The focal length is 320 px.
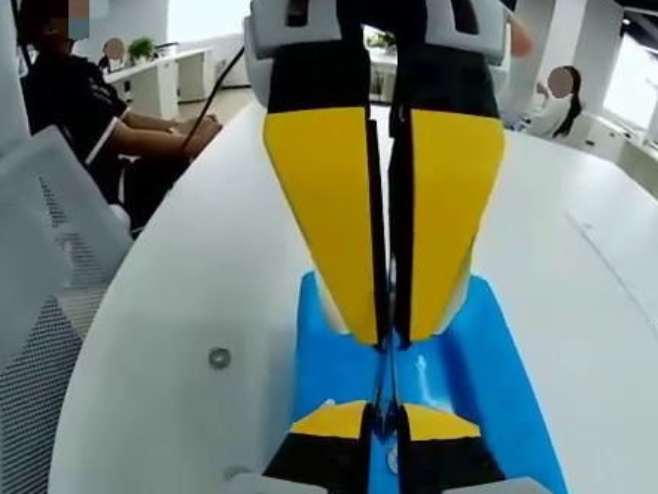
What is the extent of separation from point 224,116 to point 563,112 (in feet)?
10.24

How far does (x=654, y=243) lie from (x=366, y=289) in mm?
662

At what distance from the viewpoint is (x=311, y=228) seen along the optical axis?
6.3 cm

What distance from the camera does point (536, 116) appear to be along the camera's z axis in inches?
63.60

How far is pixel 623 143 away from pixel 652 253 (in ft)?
9.04

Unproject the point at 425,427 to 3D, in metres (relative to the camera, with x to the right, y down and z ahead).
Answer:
(0.026, 0.054, 0.079)

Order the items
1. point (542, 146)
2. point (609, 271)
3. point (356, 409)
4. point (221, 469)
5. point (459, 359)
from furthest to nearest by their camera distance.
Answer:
point (542, 146)
point (609, 271)
point (459, 359)
point (221, 469)
point (356, 409)

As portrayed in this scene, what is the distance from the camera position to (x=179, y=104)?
3.66 meters

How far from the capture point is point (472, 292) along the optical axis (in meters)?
0.19

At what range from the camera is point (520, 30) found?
76 mm

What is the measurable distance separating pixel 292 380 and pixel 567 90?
2235 mm

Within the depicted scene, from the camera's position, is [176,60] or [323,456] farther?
[176,60]

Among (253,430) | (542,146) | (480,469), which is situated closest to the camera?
(480,469)

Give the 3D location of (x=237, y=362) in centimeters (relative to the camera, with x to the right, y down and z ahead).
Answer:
(-6.5, 7.6, 19.8)

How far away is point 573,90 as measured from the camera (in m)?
1.38

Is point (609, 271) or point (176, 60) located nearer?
point (609, 271)

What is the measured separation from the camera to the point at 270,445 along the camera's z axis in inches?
6.10

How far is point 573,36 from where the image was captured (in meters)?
2.38

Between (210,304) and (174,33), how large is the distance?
5.21 metres

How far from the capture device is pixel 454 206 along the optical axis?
0.06 meters

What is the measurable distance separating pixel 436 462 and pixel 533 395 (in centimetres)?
9.8

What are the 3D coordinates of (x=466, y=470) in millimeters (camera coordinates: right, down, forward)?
(31, 55, 57)

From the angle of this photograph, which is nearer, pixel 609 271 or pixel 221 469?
pixel 221 469
